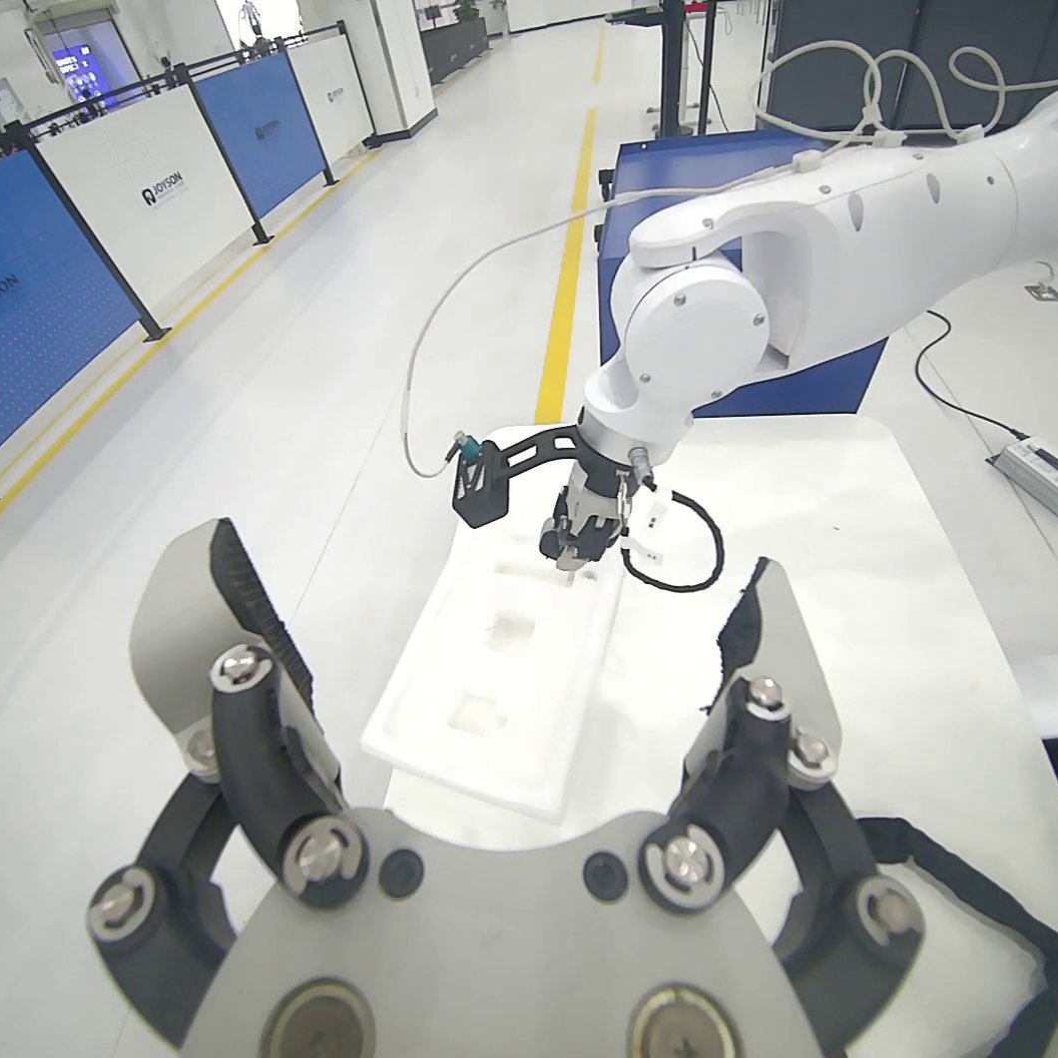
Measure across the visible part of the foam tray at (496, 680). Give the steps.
Real size ≈ 20.3 cm
Edges: (430, 598), (603, 663)
Size in the image = sqrt((603 - 430)^2 + (663 - 598)^2) = 185 px
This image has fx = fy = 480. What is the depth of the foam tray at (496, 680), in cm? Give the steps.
Depth = focal length * real size / size in the image = 480 * 20.3 / 185 = 52.7 cm
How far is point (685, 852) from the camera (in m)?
0.059
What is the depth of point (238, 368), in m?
2.409
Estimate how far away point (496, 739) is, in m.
0.445
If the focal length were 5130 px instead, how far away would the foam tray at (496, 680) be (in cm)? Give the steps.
Depth = focal length * real size / size in the image = 5130 * 20.3 / 185 = 562.9 cm
